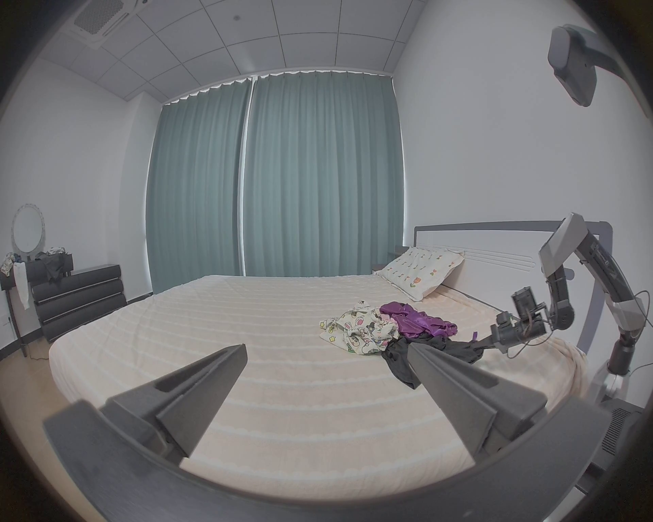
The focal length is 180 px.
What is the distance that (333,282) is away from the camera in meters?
1.364

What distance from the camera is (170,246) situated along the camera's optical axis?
1827 mm

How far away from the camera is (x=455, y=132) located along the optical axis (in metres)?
0.869

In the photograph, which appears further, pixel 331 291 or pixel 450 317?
pixel 331 291

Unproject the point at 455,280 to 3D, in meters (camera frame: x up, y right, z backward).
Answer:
(-0.129, 0.842, -0.986)

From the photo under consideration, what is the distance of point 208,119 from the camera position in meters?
1.597

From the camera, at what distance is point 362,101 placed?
162.5 cm

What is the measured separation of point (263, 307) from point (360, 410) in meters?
0.690

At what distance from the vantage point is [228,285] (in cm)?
124.1

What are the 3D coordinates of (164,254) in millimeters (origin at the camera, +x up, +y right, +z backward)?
(85, -2148, -1840)

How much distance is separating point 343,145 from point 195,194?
5.957 feet

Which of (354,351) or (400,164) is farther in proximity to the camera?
(400,164)

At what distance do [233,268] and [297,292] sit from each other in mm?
1127

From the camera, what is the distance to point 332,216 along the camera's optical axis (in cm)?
182.5

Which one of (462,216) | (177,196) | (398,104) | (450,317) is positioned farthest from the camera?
(177,196)

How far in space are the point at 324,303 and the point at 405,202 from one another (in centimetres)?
147.9

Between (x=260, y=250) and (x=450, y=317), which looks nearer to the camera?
(x=450, y=317)

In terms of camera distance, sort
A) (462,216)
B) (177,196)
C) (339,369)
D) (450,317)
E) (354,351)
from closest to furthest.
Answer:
(339,369), (354,351), (450,317), (462,216), (177,196)

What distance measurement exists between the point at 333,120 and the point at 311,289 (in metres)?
1.842

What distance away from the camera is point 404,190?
5.817ft

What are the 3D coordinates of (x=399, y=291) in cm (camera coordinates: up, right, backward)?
(-19.9, 48.3, -110.9)

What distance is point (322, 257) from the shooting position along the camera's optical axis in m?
1.885

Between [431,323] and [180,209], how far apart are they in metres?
2.641
